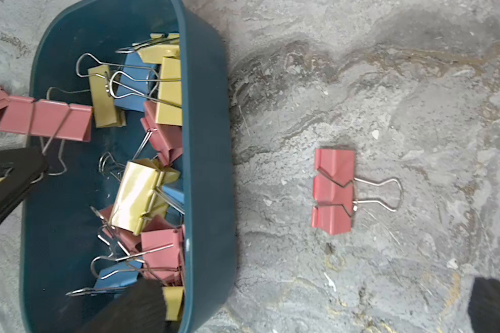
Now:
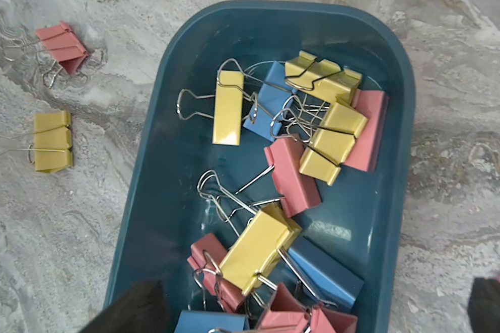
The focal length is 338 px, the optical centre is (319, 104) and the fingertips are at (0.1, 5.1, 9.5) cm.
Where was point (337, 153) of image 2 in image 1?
[176, 97]
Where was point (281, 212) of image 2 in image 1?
[156, 162]
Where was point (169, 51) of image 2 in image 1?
[36, 62]
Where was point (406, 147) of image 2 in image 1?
[200, 69]
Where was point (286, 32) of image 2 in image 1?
[127, 21]
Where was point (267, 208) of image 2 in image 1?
[140, 161]
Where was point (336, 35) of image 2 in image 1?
[165, 10]
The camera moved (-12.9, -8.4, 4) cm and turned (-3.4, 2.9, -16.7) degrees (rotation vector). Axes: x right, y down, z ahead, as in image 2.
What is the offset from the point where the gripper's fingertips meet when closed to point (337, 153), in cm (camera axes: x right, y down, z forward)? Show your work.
Match in image 1: (176, 97)
Lens distortion: small
Corrected for the turn = (176, 97) rotated by (3.4, -2.9, 16.7) degrees = (166, 32)
Parallax in x = 166 - 337 = -171 px
Pixels from centre = 166 - 319 = -153 px
Depth = (focal length * move right - pixels from centre * move ahead) / parallax = (338 * (-12.9) - (-153) * 4) / (-171) = (-4360.2 - (-612)) / (-171) = -3748.2 / (-171) = 21.9 cm
Right of the camera: about 1.2 cm
Down from the camera: about 3.0 cm
From the fingertips = (right, down, depth) - fingertips = (1.2, 3.0, 21.9) - (0.1, 5.1, 9.5) = (1.1, -2.1, 12.4) cm
Between the fingers? no
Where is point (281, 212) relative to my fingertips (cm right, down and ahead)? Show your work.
Match in image 1: (156, 162)
Lens distortion: small
Corrected for the turn = (156, 162) rotated by (3.4, -2.9, 16.7) degrees = (128, 90)
Parallax in x = 128 - 281 = -153 px
Pixels from centre = 128 - 319 = -191 px
Depth = (focal length * move right - pixels from centre * move ahead) / parallax = (338 * (-12.9) - (-191) * 4) / (-153) = (-4360.2 - (-764)) / (-153) = -3596.2 / (-153) = 23.5 cm
Right of the camera: about -2.6 cm
Down from the camera: about 7.0 cm
From the fingertips = (right, down, depth) - fingertips = (-2.6, 7.0, 23.5) - (0.1, 5.1, 9.5) = (-2.7, 1.9, 14.0) cm
Between the fingers? no
